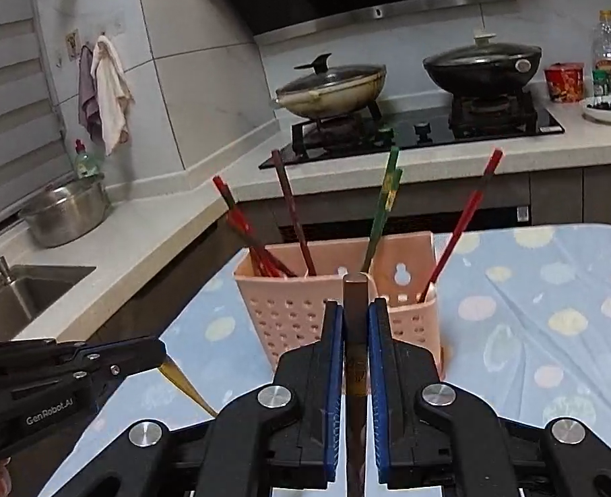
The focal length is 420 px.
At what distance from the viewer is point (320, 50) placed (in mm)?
1328

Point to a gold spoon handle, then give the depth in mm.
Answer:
[185,386], 242 mm

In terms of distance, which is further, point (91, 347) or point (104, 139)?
point (104, 139)

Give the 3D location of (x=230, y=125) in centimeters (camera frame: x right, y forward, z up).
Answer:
(-23.8, 124.8, 37.5)

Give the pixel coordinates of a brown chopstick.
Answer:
(356,433)

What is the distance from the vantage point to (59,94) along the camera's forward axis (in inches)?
43.13

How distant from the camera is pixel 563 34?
39.79 inches

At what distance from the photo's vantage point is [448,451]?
0.220 ft

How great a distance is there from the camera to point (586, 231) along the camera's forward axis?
0.524 metres

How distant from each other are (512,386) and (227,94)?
1.159m

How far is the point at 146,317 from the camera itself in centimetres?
74.0

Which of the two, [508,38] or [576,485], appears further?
[508,38]

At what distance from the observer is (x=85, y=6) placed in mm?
913

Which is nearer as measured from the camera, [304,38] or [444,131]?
[444,131]

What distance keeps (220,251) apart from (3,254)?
2.135 feet

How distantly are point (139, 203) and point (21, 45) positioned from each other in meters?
0.662

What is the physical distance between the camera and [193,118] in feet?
3.539

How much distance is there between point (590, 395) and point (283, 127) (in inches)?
54.44

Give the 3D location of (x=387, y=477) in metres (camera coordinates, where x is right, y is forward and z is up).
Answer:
(0.013, 0.066, -0.042)
